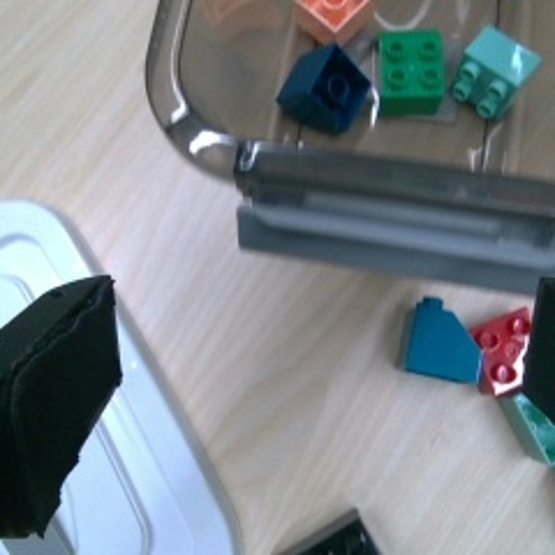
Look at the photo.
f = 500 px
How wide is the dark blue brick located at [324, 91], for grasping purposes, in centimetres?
My estimate is 4.0 cm.
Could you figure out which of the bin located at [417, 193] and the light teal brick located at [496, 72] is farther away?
The light teal brick, I'd say.
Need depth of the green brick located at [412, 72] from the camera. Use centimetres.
25.5 cm, roughly.
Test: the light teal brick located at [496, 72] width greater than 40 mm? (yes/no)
No
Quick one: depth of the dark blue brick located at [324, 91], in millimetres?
256 mm from the camera.
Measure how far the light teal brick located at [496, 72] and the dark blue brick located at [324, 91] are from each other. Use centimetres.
Looks like 8.2 cm.
